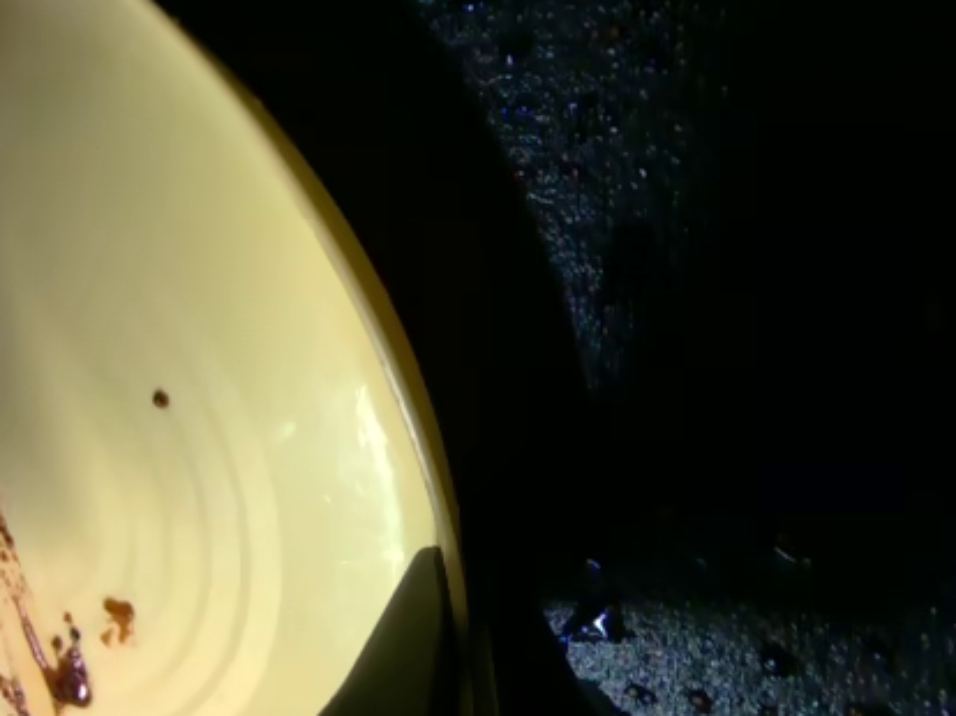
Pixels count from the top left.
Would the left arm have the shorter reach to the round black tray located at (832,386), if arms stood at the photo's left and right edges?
No.
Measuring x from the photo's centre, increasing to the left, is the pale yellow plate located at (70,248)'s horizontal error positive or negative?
Positive.
